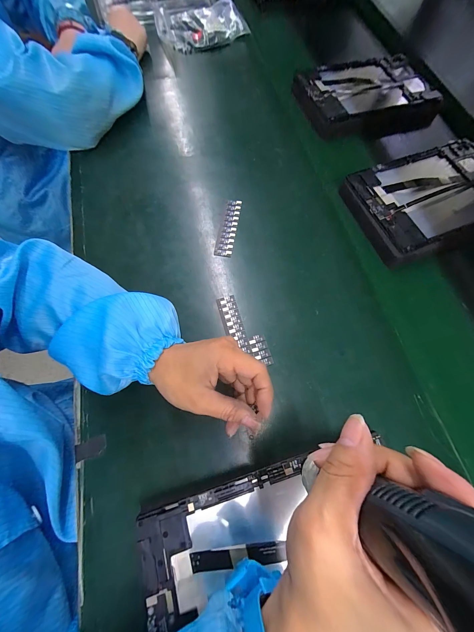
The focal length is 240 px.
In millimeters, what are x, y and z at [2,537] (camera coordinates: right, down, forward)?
(-179, 169, 184)

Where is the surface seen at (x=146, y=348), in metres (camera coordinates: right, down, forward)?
(-0.082, 0.030, 0.221)

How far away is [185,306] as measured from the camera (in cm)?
30.9

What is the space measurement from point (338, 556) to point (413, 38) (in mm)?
1139

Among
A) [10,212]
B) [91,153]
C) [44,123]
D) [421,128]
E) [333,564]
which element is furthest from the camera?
[10,212]

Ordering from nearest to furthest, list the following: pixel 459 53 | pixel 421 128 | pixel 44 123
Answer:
pixel 44 123
pixel 421 128
pixel 459 53

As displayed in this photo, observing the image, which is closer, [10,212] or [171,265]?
[171,265]

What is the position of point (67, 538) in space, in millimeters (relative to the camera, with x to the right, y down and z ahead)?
(-178, 235, 255)

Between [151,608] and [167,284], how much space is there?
1.007 ft

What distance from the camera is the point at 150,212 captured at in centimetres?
35.7

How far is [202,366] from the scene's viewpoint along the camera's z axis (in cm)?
20.4

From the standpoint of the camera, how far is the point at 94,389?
0.770 feet

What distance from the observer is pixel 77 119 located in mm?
348

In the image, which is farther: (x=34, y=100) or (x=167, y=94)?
(x=167, y=94)

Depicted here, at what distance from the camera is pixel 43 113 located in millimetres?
319

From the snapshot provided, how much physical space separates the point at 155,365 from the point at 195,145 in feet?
1.206

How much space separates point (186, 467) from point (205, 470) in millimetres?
21

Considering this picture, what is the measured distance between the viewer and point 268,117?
1.301ft

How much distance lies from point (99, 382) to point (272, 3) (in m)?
0.886

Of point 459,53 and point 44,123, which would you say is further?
point 459,53

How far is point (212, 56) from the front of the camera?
18.84 inches

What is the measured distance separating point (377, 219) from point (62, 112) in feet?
1.492

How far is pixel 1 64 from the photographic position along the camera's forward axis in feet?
0.962
